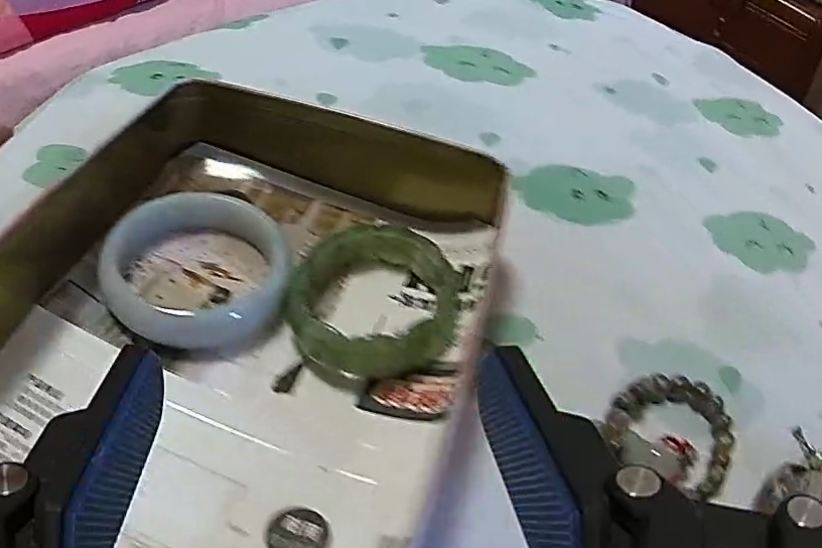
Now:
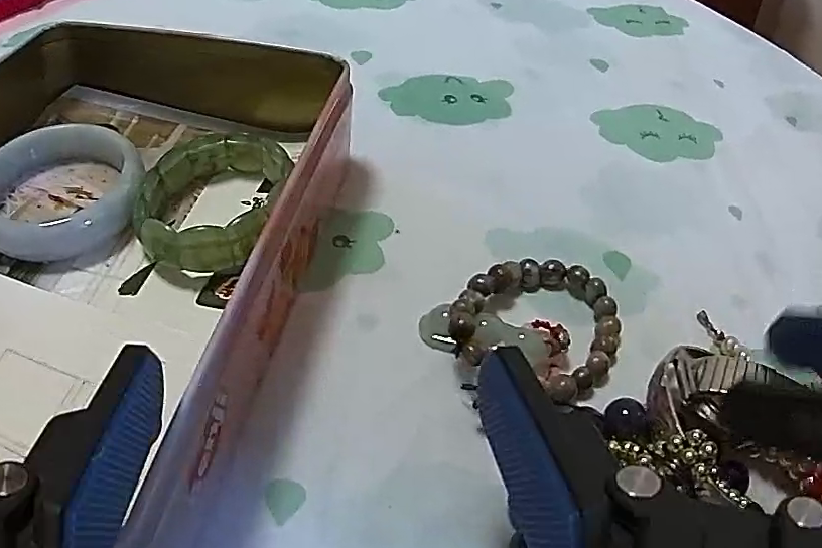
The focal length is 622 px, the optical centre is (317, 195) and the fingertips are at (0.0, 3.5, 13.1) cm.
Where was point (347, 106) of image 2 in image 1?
[504, 211]
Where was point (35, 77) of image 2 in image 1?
[157, 130]
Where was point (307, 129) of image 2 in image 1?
[451, 221]
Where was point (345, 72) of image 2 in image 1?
[503, 174]
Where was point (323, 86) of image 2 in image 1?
[478, 183]
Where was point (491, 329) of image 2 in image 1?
[629, 443]
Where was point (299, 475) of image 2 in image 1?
out of view
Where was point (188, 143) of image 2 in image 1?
[332, 226]
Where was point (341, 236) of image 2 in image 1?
[487, 339]
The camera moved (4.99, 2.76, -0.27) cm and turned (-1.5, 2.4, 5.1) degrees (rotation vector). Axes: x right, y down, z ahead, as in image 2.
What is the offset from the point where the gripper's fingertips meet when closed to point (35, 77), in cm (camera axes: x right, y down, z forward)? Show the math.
In image 1: (157, 130)
Lens distortion: too large to triangulate
Estimated depth ≈ 26.5 cm
Right of the camera ≈ -13.2 cm
Down from the camera ≈ -5.6 cm
From the fingertips = (right, down, depth) − fingertips = (-13.2, -5.6, 26.5) − (0.0, 3.5, 13.1) = (-13.2, -9.1, 13.4) cm
Between the fingers? no
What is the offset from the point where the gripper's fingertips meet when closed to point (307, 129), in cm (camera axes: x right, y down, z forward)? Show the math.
In image 1: (451, 221)
Lens distortion: small
Corrected for the turn = (451, 221) rotated by (1.5, -2.4, -5.1) degrees = (425, 194)
Shift in x = 425 − 307 = 118 px
Pixels from centre = 425 − 317 = 108 px
Depth = (focal length × move right − pixels from centre × move ahead) / shift = (622 × 4.99 − 108 × (-0.27)) / 118 = (3103.78 − (-29.16)) / 118 = 3132.94 / 118 = 26.6 cm
Right of the camera = (x − centre x) × depth / focal length = (307 − 317) × 26.6 / 622 = -0.4 cm
Down from the camera = (y − centre y) × depth / focal length = (129 − 195) × 26.6 / 622 = -2.8 cm
From the fingertips = (right, down, depth) − fingertips = (-0.4, -2.8, 26.6) − (0.0, 3.5, 13.1) = (-0.4, -6.3, 13.5) cm
Between the fingers? no
